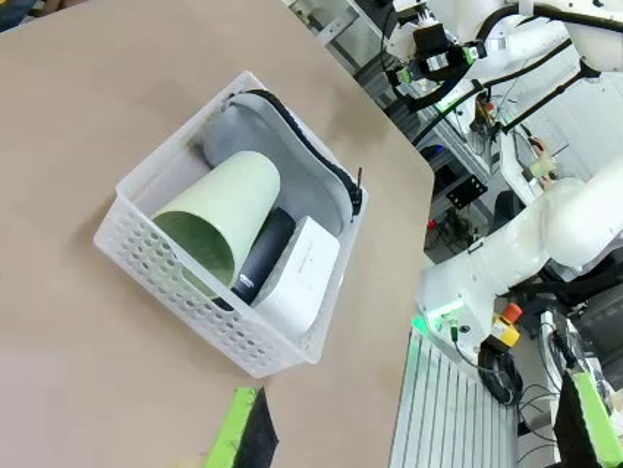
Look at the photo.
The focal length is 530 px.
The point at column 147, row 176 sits 45 cm from the camera.
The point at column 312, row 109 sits 84 cm from the camera.
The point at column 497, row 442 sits 97 cm from the camera.
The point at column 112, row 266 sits 43 cm from the camera.
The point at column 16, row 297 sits 35 cm from the camera.
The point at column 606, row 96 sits 263 cm from the camera.
